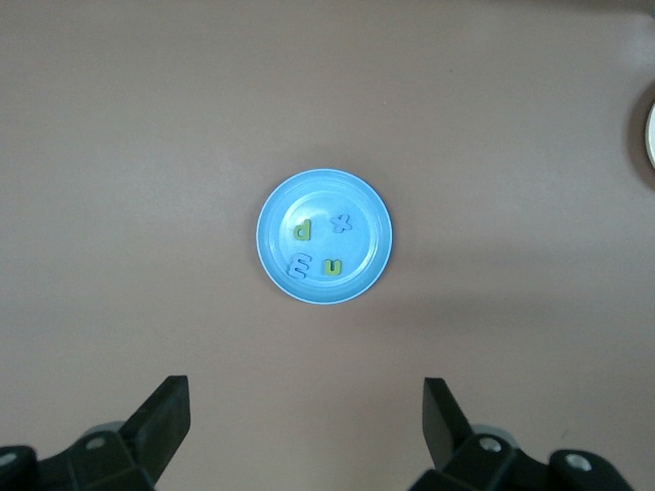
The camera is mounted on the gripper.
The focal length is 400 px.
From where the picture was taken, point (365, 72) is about 59.4 centimetres away.
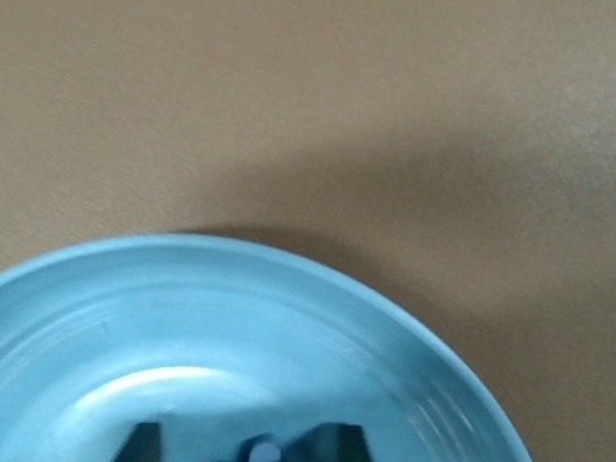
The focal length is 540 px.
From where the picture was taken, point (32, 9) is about 16.2 centimetres away.
